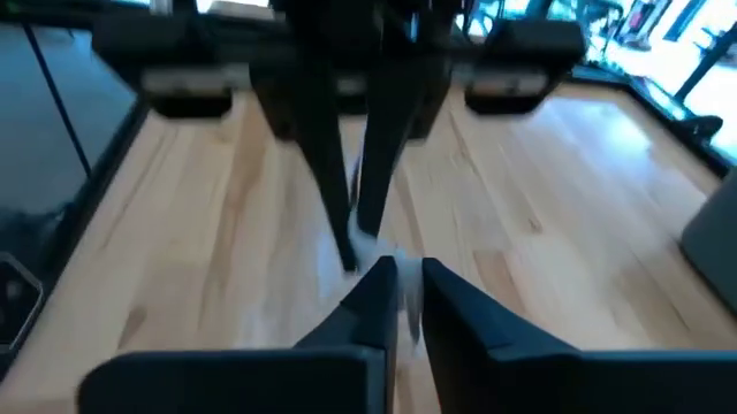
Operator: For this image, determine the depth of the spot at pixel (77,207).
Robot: 298 millimeters
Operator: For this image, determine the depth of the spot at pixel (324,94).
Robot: 131 millimeters
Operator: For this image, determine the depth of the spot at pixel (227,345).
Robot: 244 millimeters
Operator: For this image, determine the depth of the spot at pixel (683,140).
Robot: 558 millimeters
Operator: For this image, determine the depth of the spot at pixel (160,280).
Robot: 269 millimeters
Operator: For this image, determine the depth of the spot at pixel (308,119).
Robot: 131 millimeters
